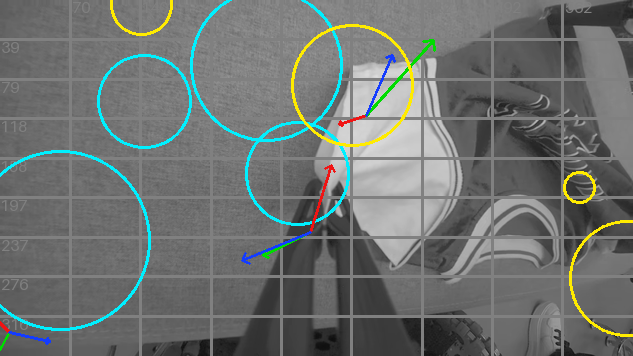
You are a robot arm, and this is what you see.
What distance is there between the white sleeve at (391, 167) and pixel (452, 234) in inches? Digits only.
3.4

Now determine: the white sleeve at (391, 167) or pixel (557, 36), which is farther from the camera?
pixel (557, 36)

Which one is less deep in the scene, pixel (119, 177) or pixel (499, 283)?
pixel (119, 177)

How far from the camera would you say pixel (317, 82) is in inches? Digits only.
6.2

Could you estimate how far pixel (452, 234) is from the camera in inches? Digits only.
7.4

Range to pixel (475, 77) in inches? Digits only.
7.5

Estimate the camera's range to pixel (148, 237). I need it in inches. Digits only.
5.0

